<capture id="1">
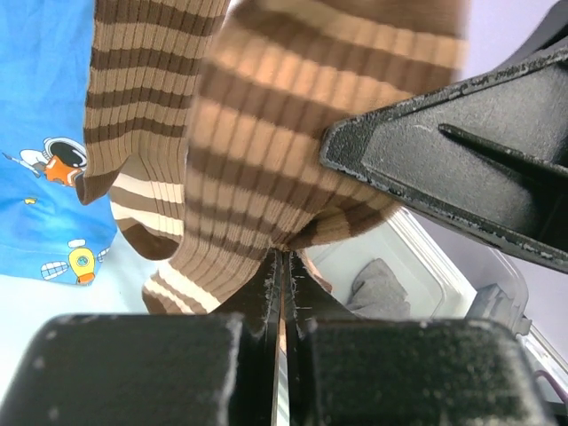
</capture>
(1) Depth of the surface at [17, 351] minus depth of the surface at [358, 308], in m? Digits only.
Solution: -0.147
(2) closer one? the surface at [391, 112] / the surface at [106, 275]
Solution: surface at [391, 112]
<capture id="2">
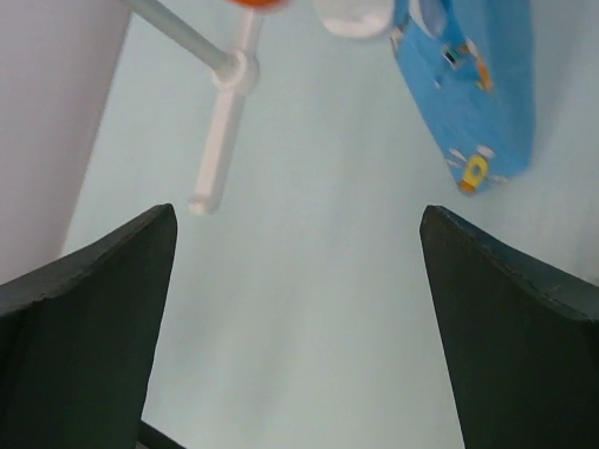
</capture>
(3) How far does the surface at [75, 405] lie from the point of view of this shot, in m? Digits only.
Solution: 0.091
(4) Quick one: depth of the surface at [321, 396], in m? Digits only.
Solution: 0.471
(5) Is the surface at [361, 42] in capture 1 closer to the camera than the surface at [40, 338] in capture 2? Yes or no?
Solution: No.
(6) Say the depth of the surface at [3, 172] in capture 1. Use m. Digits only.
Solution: 0.316
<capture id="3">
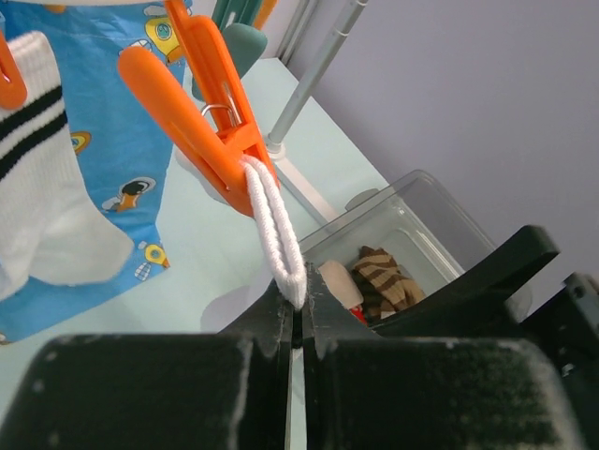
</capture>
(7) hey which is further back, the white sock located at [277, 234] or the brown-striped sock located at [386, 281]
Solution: brown-striped sock
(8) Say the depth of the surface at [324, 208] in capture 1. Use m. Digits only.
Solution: 0.119
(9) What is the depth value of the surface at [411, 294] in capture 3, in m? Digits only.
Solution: 0.517
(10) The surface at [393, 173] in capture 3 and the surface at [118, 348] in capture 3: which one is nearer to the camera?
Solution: surface at [118, 348] in capture 3
